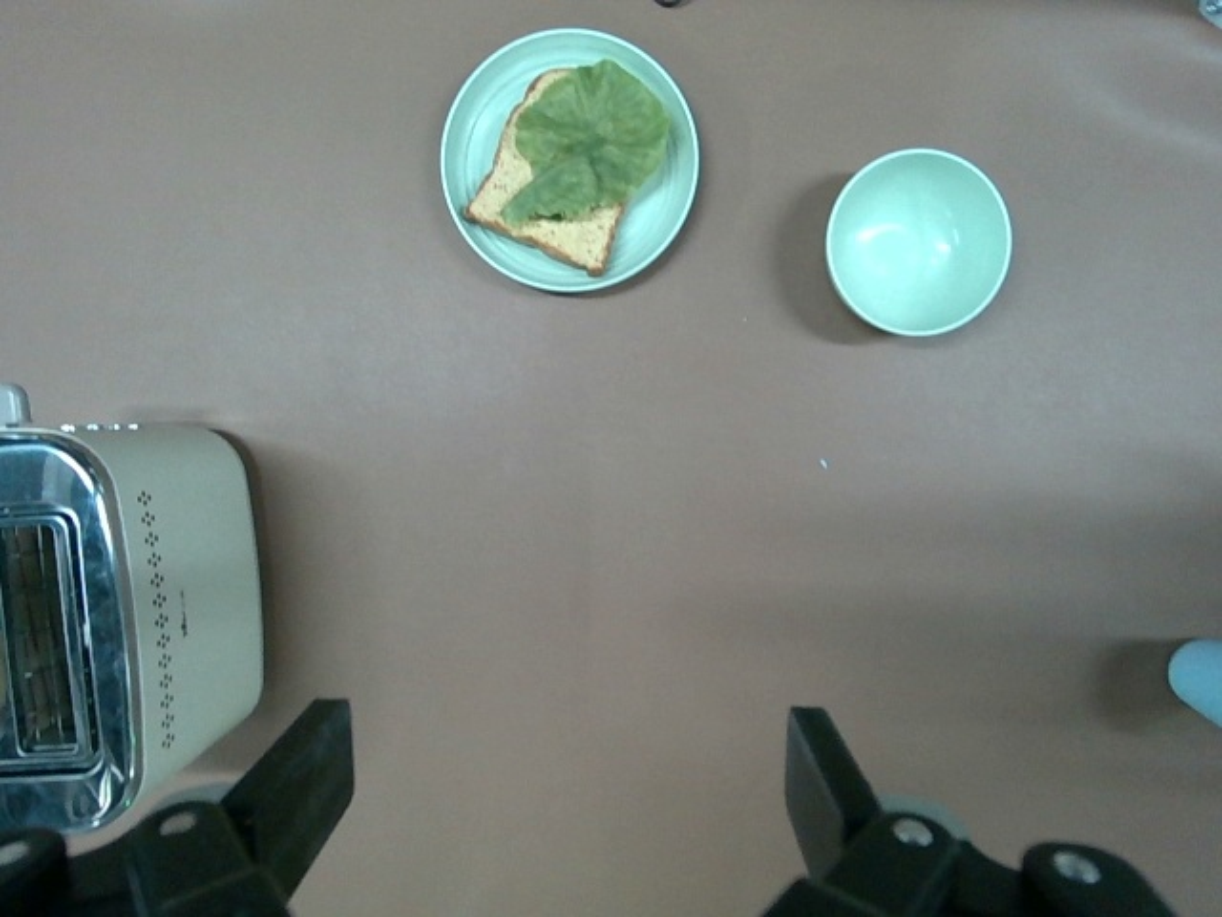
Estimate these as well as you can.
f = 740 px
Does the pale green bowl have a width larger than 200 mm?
Nope.

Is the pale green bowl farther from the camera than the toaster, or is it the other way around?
The pale green bowl.

